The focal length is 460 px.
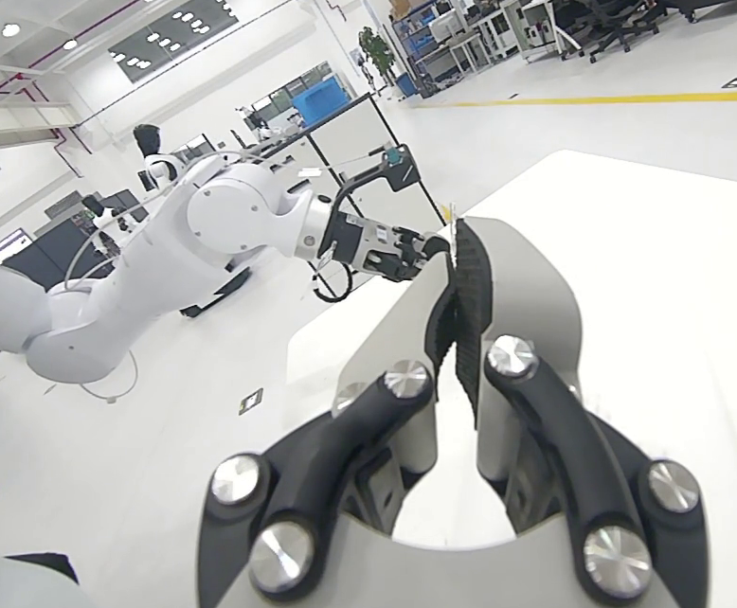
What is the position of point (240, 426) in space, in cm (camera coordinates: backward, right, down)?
(-237.6, -60.3, 58.9)

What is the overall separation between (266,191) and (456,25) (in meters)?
6.74

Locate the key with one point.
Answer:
(449, 217)

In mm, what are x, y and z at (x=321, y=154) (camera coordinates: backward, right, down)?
(-2518, -243, -844)

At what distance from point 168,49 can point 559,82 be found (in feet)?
18.60

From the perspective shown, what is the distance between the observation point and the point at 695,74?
93.85 inches

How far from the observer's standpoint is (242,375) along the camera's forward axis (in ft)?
9.38

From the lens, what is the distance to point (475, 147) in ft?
12.57

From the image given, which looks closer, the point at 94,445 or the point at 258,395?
the point at 258,395

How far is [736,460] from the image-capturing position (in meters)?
0.25

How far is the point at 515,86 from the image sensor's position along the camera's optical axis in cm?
488.8

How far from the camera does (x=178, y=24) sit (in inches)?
253.68

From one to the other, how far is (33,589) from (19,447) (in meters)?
4.81

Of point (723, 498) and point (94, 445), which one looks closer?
point (723, 498)

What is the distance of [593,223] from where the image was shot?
1.751 feet

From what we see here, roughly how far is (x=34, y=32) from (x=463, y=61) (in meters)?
6.08

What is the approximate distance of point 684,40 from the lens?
2974 millimetres

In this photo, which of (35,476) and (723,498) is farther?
(35,476)
